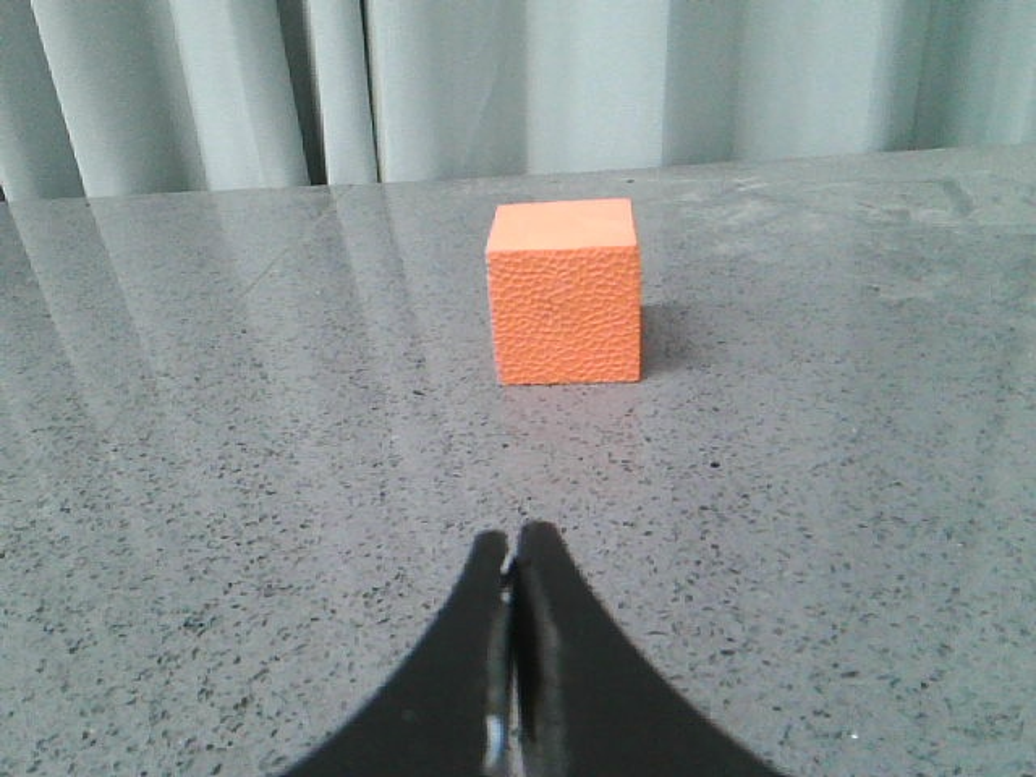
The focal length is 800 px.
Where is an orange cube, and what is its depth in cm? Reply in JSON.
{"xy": [562, 259], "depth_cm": 30.2}
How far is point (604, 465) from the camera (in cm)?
27.6
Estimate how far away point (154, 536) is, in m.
0.26
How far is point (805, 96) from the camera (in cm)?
61.5
